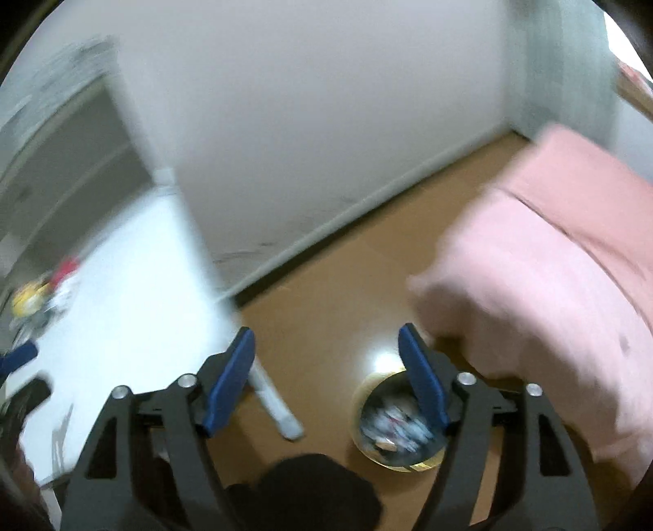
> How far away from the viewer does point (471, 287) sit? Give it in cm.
roughly 41.1 centimeters
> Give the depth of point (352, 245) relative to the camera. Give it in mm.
roughly 1137 millimeters
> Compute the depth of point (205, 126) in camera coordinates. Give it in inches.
roughly 21.3 inches
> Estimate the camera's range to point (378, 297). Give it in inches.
roughly 36.9 inches
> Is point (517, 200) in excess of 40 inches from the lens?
no
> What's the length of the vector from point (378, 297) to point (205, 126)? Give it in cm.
roughly 82.2 centimeters
